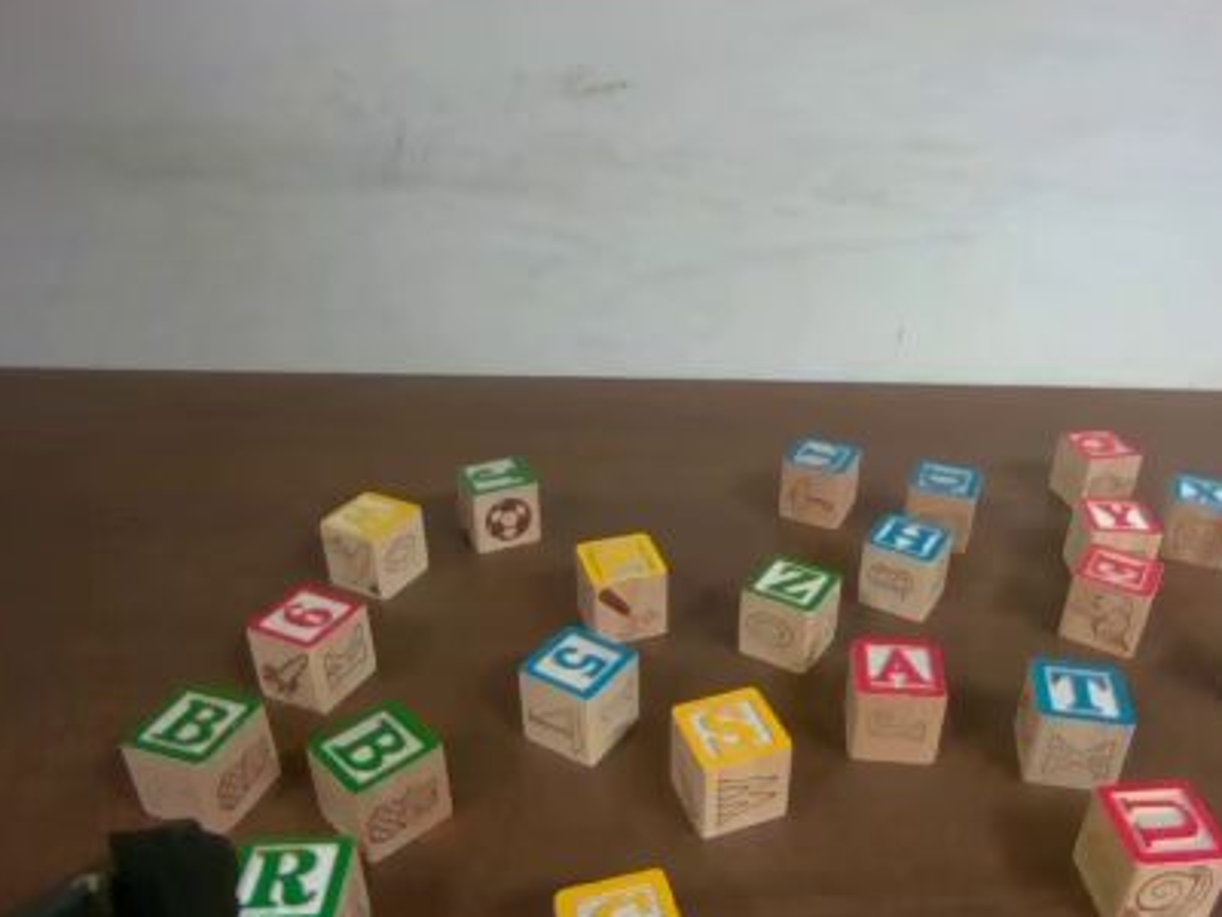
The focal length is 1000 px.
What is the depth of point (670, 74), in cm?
53.1
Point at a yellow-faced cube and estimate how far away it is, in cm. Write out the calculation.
Location: (728, 735)
Edge pixels: (715, 698), (747, 826)
Apparent span = √((747 - 715)² + (826 - 698)²) = 132 px
Real span ≈ 4.1 cm
Distance = focal length × real span / apparent span = 1000 × 4.1 / 132 = 31.1 cm
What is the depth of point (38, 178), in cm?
54.6
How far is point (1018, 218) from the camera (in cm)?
57.8
